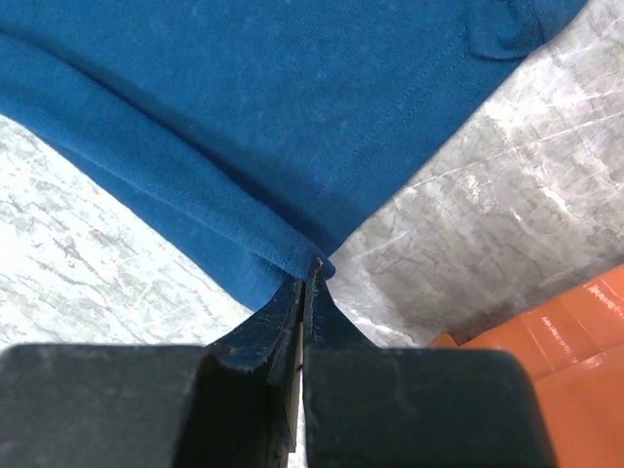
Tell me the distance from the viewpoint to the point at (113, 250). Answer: Around 20.5 cm.
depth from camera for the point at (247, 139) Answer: Around 17.0 cm.
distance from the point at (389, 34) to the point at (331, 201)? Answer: Around 7.2 cm.
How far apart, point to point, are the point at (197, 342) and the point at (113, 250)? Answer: Around 7.0 cm.
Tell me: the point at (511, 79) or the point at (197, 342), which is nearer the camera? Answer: The point at (511, 79).
